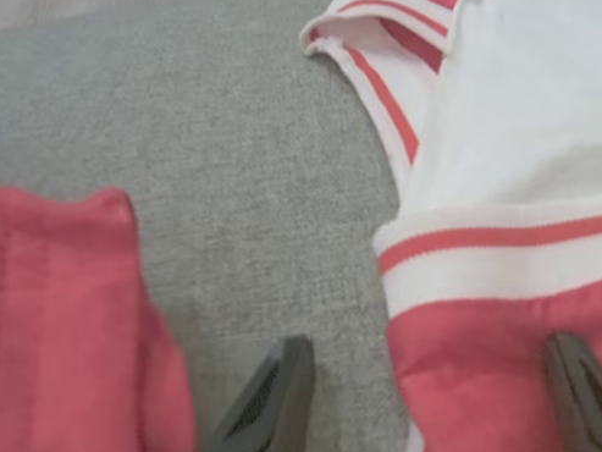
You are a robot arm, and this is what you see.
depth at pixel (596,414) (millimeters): 75
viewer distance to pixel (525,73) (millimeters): 132
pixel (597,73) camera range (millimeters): 128
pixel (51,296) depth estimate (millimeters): 89
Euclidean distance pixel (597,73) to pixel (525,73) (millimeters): 16
